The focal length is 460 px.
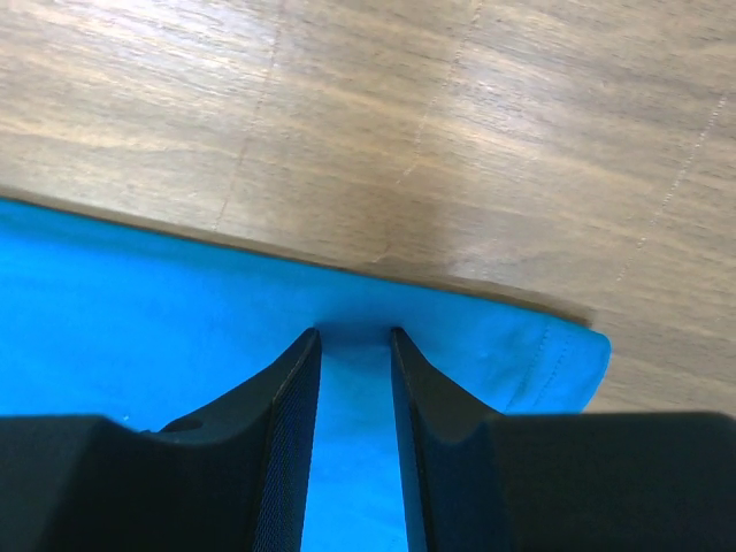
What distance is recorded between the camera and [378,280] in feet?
0.482

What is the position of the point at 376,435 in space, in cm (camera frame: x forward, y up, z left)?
(17.1, -5.9, -0.2)

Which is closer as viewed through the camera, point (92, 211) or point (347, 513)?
point (92, 211)

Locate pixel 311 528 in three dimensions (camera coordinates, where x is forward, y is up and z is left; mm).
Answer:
(192, -106, 25)

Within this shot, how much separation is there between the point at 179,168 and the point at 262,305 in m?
0.050

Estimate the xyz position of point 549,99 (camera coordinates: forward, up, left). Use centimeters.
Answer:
(12.2, 4.9, -4.8)

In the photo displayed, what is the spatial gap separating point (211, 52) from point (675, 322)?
0.540 ft

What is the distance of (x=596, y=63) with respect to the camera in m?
0.118

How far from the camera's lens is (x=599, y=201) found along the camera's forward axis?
0.436ft

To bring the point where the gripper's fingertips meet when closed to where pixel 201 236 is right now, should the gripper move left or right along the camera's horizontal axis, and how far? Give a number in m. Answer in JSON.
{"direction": "left", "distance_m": 0.049}

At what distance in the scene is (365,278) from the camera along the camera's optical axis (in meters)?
0.147

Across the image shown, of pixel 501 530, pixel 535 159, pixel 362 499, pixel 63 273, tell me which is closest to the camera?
pixel 501 530

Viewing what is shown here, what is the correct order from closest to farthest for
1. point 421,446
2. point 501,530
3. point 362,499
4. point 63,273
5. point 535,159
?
point 501,530, point 421,446, point 535,159, point 63,273, point 362,499

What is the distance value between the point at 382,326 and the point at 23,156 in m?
0.123

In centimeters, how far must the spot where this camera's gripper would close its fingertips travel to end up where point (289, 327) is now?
2.3

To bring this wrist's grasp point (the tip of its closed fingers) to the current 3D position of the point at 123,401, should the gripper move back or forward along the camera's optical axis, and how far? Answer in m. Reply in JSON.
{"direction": "forward", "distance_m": 0.023}

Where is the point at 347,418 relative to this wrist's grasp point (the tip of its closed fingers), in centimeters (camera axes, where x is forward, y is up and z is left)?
(1.9, -3.2, 0.3)

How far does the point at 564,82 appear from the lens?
0.394 feet

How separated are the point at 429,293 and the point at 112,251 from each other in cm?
10.4

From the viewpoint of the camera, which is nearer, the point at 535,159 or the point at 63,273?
the point at 535,159

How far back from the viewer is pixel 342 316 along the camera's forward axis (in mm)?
152

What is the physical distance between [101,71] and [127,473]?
4.91 inches

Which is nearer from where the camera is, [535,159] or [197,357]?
[535,159]

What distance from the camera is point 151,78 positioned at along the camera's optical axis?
0.125m

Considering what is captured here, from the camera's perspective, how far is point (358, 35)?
4.64 inches

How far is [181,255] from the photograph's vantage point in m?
0.147

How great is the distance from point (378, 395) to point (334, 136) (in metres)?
0.090
